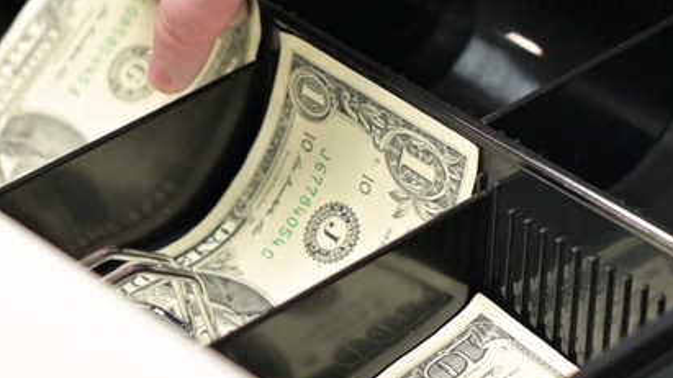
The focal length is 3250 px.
**please estimate depth for the metal bill clip at (x=159, y=288)**
84.6 cm

**Depth of the dollar bill at (x=313, y=190) from the viewer?**
87.7 cm

**Please report the distance between the lens and the black plastic till tray at (x=477, y=41).**
93.0 cm

**Find which of the surface at (x=670, y=30) and the surface at (x=28, y=377) lies farther from the camera.**
the surface at (x=670, y=30)

